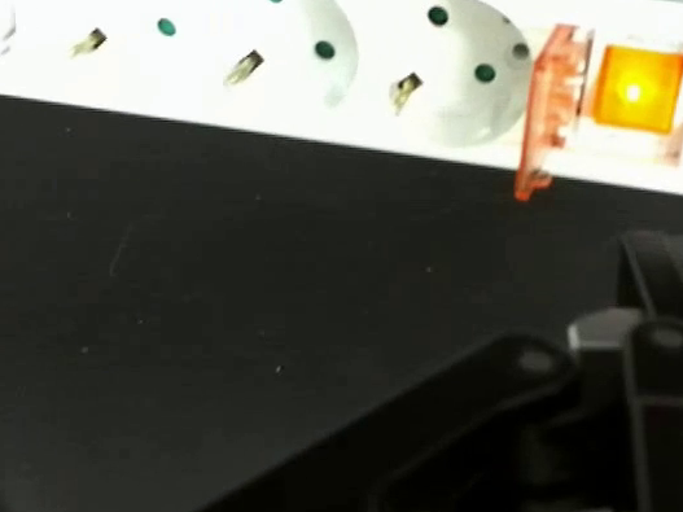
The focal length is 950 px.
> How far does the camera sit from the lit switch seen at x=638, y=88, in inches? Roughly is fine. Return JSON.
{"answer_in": 9}
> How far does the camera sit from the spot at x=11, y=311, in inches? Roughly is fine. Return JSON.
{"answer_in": 14}
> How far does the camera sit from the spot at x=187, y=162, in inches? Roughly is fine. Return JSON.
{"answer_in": 12}
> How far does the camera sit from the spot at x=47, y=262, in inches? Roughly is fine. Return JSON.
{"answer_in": 13}
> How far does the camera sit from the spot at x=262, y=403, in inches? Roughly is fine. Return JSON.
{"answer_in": 14}
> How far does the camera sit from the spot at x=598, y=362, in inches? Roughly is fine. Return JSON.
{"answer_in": 5}
